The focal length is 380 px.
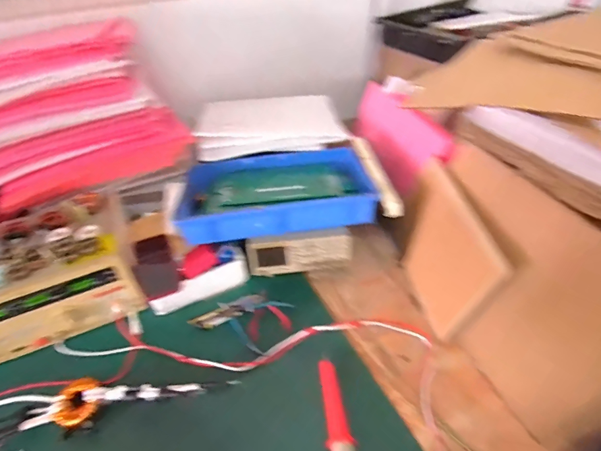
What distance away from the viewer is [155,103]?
2.735 feet

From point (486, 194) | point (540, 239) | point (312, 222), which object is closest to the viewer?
point (540, 239)

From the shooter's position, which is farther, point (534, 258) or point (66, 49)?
point (66, 49)

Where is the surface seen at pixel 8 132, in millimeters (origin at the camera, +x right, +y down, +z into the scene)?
(-540, -171, 694)

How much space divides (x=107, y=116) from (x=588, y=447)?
105.6 cm

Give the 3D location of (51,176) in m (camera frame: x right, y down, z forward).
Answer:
(-0.558, -0.110, 0.840)

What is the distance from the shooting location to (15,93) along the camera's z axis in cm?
66.2

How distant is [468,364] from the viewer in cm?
69.2

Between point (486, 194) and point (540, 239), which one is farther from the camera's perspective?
point (486, 194)

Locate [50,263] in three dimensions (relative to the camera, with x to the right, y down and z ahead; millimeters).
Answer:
(-463, 70, 695)

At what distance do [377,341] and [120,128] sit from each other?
71.9 centimetres

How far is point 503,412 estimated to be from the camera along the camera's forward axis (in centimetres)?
63.6

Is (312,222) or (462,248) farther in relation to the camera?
(312,222)

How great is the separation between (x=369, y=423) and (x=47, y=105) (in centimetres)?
84.4

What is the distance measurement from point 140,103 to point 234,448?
711mm

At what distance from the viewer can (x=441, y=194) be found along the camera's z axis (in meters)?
0.748

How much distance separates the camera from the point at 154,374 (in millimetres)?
702

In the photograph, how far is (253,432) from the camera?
68.0cm

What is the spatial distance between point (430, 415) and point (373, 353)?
138 mm

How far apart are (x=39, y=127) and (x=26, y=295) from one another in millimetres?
320

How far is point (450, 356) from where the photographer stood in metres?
0.699

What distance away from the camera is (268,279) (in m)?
0.841

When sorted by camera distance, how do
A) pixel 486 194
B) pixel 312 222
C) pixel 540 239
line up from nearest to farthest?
pixel 540 239
pixel 486 194
pixel 312 222
